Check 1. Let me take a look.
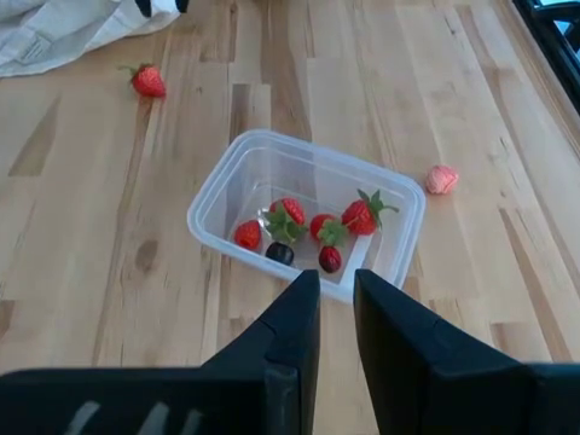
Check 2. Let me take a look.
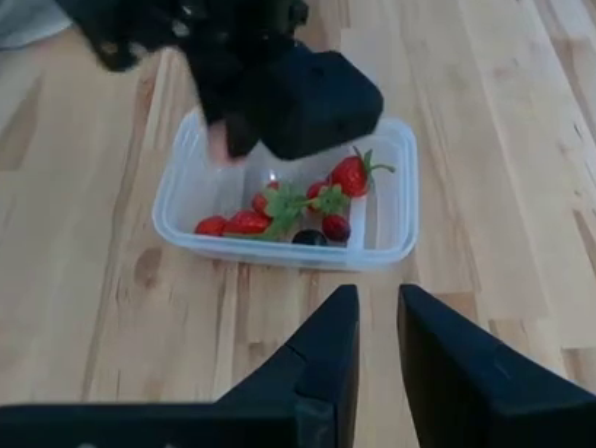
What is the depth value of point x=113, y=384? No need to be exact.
30 centimetres.
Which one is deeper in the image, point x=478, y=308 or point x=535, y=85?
Point x=535, y=85.
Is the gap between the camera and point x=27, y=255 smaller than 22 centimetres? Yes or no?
No.
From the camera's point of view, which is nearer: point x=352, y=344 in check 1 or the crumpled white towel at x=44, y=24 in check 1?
Point x=352, y=344 in check 1.
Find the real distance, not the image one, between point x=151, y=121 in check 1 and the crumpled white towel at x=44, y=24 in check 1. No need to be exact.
17 centimetres.
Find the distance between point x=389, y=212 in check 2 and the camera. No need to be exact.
36 centimetres.
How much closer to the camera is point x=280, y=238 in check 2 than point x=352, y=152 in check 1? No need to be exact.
7 centimetres.
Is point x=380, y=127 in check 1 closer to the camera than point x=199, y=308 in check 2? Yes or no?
No.
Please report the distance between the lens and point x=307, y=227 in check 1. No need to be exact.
36 centimetres.
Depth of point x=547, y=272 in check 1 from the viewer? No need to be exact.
34 centimetres.
